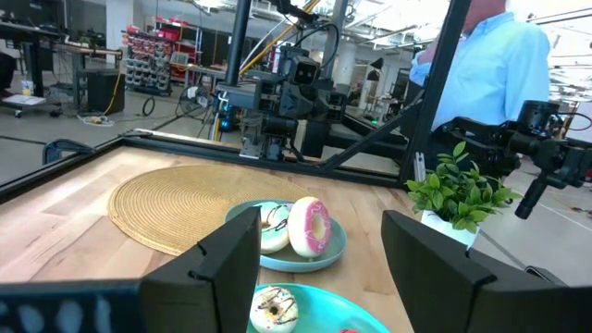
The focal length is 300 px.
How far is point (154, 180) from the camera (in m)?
0.566
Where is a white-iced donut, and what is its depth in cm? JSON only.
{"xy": [274, 211], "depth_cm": 43.3}
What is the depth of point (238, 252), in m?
0.075
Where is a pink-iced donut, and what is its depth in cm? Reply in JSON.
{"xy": [309, 221], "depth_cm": 40.0}
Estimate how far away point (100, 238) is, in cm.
38.9
